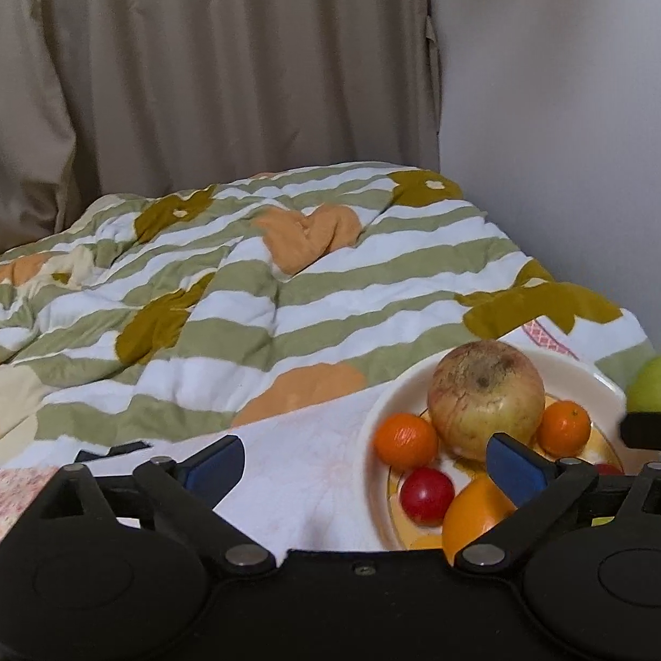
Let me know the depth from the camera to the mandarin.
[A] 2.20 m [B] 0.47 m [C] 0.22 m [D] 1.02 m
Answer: [C]
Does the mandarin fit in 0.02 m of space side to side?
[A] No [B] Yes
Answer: [A]
